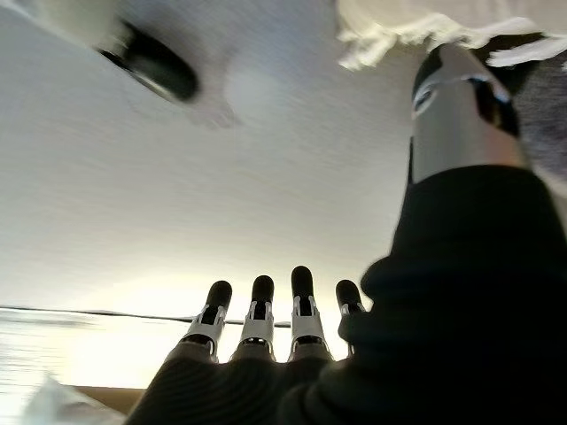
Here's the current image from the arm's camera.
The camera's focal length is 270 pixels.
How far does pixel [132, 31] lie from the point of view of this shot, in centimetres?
Looks like 35.2 cm.
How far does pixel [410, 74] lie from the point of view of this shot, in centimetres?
Looks like 45.7 cm.
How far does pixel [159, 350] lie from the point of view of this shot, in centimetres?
Looks like 65.0 cm.
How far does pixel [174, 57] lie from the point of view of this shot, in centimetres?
Looks like 37.5 cm.
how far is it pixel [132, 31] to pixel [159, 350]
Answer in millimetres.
About 638 mm.
